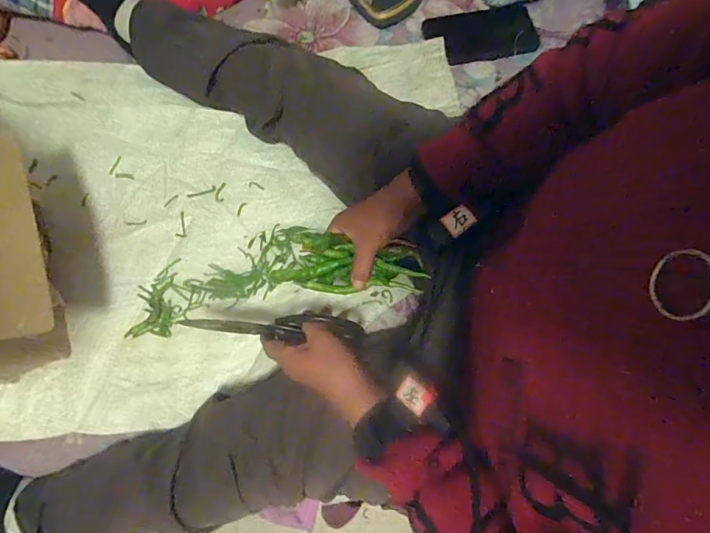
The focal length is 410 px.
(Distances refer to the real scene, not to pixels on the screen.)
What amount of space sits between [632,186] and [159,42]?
592 millimetres

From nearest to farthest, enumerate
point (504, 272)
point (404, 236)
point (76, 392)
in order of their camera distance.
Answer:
point (504, 272) < point (404, 236) < point (76, 392)

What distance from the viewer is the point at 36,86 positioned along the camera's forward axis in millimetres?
594

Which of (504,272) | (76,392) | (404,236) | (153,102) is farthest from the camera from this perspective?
(153,102)

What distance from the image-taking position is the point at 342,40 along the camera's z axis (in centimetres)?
62.1

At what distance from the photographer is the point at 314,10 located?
63.7 cm

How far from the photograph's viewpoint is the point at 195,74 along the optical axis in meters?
0.57

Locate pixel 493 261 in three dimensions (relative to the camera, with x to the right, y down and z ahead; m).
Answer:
(0.130, -0.004, 0.381)

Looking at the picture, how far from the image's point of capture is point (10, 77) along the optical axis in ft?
1.96

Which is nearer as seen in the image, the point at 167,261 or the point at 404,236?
the point at 404,236

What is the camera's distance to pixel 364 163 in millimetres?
481

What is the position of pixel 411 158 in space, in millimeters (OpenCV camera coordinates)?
(59, -112, 422)

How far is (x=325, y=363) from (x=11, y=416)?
17.36 inches

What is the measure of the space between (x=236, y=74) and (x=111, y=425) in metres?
0.47

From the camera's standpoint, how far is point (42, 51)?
666 millimetres

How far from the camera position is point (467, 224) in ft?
1.28

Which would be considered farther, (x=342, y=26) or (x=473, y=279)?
(x=342, y=26)

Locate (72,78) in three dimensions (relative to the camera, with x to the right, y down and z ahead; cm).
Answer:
(-41.5, -27.6, 59.7)

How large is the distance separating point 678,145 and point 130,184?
2.012ft

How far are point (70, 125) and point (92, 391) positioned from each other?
1.231 ft

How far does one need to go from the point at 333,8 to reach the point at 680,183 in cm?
55.7

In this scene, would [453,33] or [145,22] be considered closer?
[145,22]

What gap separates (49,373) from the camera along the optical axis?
533 mm
